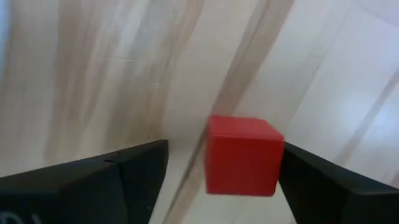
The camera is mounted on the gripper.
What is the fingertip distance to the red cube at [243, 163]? around 0.020 m
